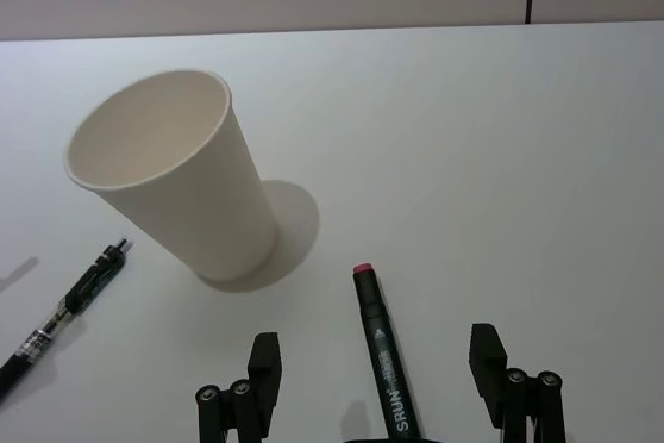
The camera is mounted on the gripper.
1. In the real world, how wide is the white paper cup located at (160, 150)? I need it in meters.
0.078 meters.
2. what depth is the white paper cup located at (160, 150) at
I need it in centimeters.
28.2 centimeters.
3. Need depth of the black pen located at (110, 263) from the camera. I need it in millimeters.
324 millimeters.
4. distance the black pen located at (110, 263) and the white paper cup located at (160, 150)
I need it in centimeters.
10.1 centimeters.
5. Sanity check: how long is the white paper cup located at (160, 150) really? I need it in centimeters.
12.2 centimeters.
